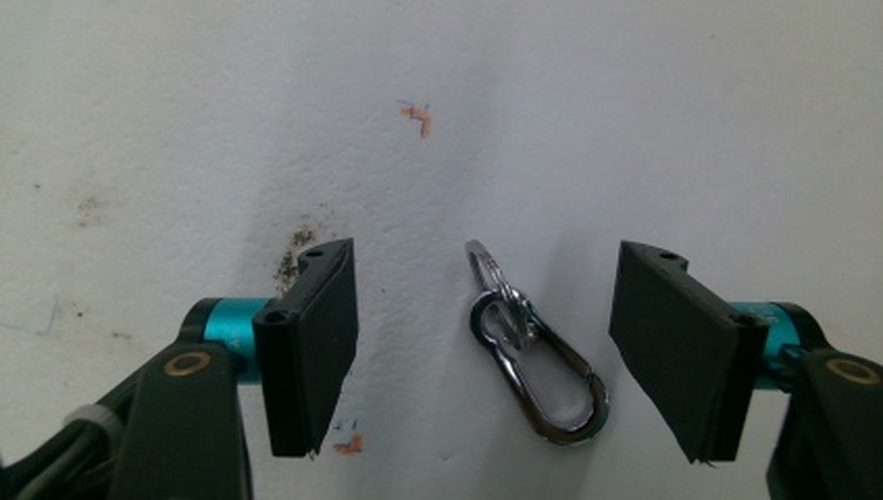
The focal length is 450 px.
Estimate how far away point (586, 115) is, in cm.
13.0
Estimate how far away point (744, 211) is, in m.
0.127
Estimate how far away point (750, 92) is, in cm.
12.8
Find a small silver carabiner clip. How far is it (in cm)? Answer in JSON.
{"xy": [500, 301], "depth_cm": 13.1}
